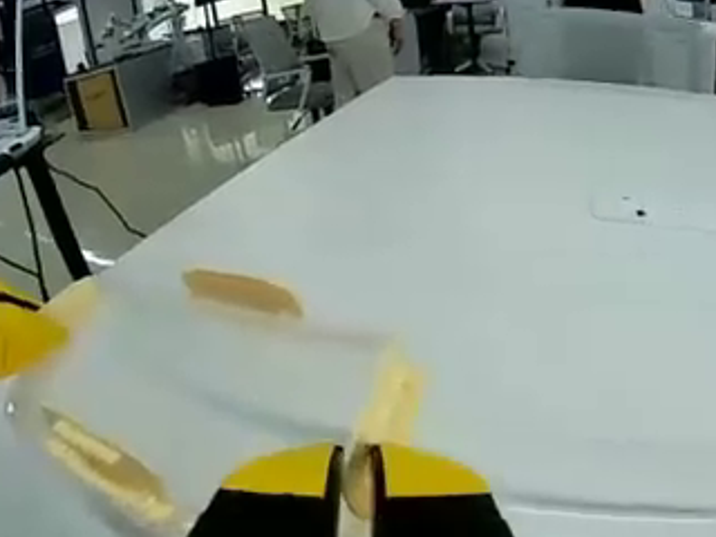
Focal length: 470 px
distance from camera to pixel column 209, row 155: 9.4 feet
pixel column 289, row 168 depth (from camera): 2.0 feet
measured distance pixel column 289, row 168 to pixel column 195, row 61: 14.9 feet
pixel column 699, row 417 vs pixel column 124, row 153 farther: pixel column 124, row 153
closer to camera (pixel column 195, row 61 vs pixel column 305, row 104): pixel column 305, row 104
est. distance pixel column 124, row 153 to pixel column 133, row 7: 10.5 feet
pixel column 209, row 155 to pixel column 305, row 104 dist: 2.6 feet
pixel column 133, row 7 z-depth: 16.2 feet
